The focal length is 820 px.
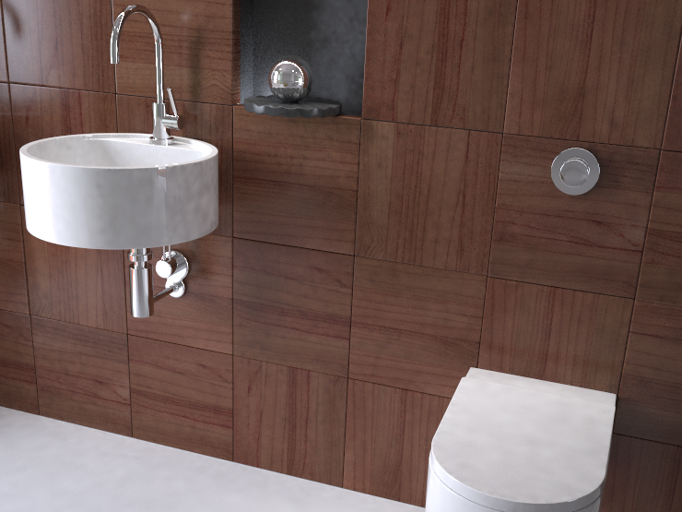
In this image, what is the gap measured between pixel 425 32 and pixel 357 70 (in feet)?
0.79

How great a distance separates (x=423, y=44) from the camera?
1730mm

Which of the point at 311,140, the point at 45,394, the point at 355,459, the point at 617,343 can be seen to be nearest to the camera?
the point at 617,343

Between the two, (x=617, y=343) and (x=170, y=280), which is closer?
(x=617, y=343)

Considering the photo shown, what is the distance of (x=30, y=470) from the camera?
214 cm

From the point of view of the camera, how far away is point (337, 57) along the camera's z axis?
75.7 inches

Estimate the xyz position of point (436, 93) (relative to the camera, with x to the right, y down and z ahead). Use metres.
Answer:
(0.20, -0.34, 1.75)

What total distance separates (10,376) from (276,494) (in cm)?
90

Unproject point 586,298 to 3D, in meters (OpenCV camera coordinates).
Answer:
(0.53, 0.09, 1.75)

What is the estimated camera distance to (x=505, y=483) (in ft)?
4.53

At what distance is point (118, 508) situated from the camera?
199 cm

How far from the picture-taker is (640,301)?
1.70 m

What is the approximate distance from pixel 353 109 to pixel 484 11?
41 cm

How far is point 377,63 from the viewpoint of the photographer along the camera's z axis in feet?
5.82

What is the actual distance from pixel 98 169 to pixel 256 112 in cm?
37

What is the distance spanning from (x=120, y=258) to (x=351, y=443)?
2.52ft

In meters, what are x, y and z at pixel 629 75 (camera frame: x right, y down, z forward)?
(0.57, -0.35, 1.60)

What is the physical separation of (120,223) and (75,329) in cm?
73

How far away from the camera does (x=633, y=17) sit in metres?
1.57

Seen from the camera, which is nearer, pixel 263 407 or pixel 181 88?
pixel 181 88

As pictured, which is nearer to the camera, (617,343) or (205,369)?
(617,343)

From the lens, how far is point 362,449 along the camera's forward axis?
2.05 meters

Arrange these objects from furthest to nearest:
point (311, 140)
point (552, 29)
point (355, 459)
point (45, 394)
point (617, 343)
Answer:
point (45, 394) → point (355, 459) → point (311, 140) → point (617, 343) → point (552, 29)
